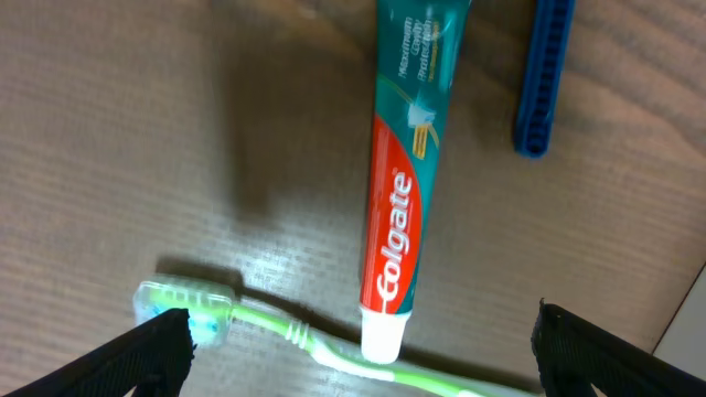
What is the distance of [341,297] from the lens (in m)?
0.156

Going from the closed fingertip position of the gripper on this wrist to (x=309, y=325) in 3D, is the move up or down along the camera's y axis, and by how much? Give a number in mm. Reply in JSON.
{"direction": "down", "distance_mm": 21}

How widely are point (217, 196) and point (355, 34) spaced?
0.082m

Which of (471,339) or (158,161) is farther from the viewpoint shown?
(471,339)

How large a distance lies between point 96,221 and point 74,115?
42 millimetres

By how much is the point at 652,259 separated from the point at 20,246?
271 mm

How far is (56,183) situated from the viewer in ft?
0.457

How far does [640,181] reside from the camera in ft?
0.496

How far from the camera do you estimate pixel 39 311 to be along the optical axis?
0.493ft

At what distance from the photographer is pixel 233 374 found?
162 mm

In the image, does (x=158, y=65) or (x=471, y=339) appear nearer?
(x=158, y=65)

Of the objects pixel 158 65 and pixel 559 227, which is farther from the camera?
pixel 559 227

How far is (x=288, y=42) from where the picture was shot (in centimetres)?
13.2

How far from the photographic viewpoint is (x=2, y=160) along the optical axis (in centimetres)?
13.7

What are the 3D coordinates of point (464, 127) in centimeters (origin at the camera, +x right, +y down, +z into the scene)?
(4.3, -2.9, 14.2)

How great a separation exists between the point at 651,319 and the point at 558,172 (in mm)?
89

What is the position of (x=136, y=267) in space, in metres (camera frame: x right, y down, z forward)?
(-0.092, 0.028, 0.148)

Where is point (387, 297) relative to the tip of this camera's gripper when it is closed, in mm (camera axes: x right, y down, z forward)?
(13, 3, 38)

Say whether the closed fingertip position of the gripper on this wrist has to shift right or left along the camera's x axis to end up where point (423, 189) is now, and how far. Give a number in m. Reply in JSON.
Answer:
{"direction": "right", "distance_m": 0.025}

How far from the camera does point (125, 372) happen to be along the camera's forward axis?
7.0 cm

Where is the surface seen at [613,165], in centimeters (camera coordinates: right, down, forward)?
(10.8, -1.4, 14.9)

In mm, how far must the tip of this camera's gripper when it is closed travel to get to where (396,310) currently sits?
43

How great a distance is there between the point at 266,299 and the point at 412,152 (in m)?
0.088

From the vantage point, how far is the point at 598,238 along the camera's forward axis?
0.513 feet

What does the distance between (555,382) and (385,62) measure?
104mm
